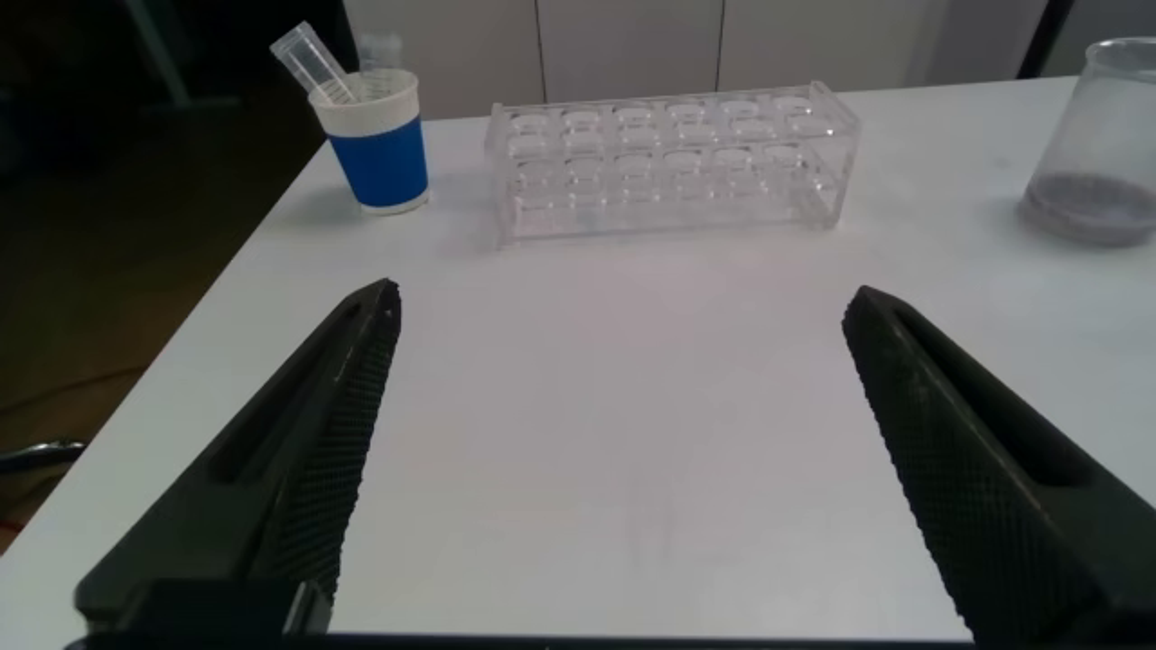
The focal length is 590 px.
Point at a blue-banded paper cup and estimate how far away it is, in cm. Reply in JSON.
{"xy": [371, 127], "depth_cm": 40.7}
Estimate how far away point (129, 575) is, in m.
0.062
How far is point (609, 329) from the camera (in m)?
0.341
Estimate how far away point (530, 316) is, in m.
0.355
